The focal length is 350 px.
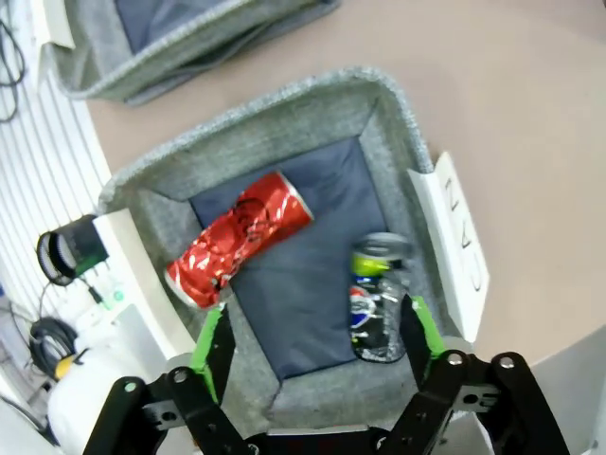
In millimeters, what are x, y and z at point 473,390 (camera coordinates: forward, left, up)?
(86, -52, -45)

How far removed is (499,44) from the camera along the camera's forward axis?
0.240 m

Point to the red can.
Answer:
[239, 240]

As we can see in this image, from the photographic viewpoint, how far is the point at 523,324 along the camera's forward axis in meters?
0.299

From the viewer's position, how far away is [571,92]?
230mm

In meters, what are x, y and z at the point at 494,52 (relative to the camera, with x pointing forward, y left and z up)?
(0.244, -0.177, 0.166)

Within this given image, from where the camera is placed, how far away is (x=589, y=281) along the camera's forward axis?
10.62 inches

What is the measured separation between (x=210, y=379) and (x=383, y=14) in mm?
303

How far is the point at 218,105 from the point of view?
30.0cm

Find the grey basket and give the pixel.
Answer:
(383,104)

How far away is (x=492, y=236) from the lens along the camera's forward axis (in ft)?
0.938

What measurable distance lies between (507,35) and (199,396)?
351 mm

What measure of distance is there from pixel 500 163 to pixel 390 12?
16.6 cm

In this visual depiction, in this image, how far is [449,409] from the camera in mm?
75

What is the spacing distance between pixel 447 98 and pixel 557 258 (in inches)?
7.50

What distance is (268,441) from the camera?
78 mm

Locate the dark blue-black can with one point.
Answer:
(380,300)
